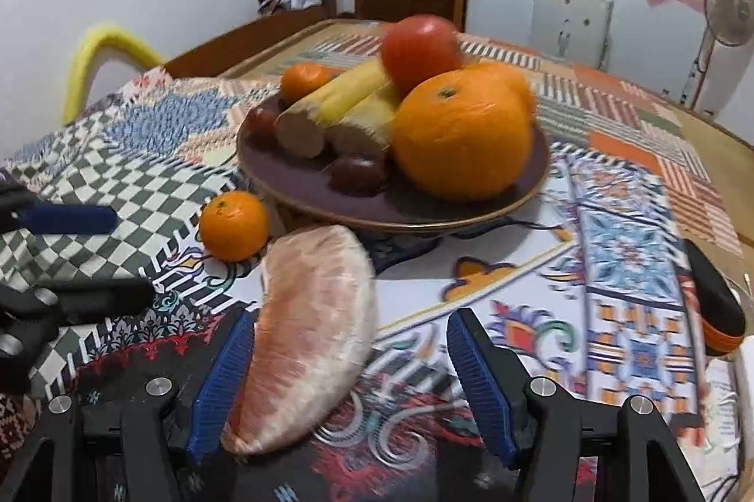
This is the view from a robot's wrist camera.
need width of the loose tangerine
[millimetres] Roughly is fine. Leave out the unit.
34
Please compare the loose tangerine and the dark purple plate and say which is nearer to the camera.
loose tangerine
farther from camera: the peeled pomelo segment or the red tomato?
red tomato
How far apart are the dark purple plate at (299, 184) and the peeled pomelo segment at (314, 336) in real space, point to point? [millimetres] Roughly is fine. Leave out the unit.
94
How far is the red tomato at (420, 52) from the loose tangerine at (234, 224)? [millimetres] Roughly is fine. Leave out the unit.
128
